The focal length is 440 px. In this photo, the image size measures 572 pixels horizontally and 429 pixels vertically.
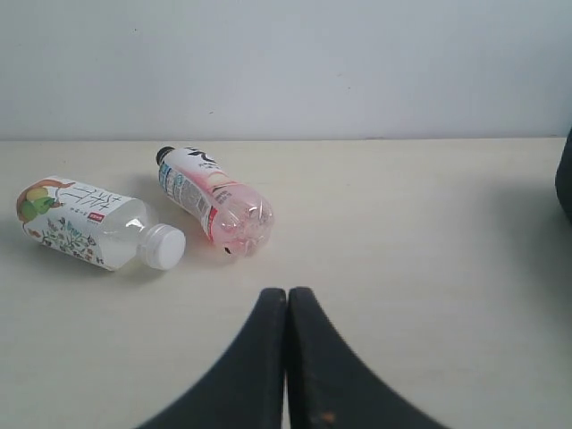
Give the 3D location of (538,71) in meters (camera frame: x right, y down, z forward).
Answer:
(0.373, -0.185, 0.654)

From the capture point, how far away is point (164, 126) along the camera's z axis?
708 millimetres

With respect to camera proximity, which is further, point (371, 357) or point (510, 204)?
point (510, 204)

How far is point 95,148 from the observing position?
682 mm

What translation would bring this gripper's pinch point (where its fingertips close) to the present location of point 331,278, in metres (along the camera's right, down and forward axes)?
(0.043, 0.044, 0.303)

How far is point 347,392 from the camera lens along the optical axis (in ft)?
0.231

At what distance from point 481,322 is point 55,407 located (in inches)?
13.16

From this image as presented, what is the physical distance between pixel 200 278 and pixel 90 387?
132 millimetres

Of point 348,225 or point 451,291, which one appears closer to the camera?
point 451,291

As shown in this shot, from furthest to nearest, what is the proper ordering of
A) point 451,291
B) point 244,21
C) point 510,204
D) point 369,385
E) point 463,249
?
point 244,21
point 510,204
point 463,249
point 451,291
point 369,385

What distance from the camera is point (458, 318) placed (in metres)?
0.379

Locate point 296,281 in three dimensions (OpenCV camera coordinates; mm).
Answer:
(11, 80, 420)

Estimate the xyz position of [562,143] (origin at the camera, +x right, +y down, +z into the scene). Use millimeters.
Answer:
(435, -85, 697)

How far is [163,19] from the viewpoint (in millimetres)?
613

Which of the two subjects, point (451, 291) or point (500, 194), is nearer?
point (451, 291)

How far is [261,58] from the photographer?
0.643m

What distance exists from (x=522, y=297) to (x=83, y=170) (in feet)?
1.823

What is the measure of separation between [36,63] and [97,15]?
125 mm

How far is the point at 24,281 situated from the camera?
0.422m

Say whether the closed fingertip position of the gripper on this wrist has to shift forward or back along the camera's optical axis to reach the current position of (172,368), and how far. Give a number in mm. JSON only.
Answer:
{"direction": "forward", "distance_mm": 217}

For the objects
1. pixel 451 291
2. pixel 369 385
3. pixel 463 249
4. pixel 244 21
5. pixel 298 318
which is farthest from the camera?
pixel 244 21

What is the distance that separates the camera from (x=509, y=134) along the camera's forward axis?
0.715m

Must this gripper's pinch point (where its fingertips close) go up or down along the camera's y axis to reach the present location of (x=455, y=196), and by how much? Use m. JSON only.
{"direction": "up", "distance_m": 0.035}

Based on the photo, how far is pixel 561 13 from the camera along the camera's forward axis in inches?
23.83

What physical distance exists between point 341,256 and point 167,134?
0.397 metres

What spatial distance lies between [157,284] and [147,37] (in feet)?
1.248

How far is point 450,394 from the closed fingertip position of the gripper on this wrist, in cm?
25.3
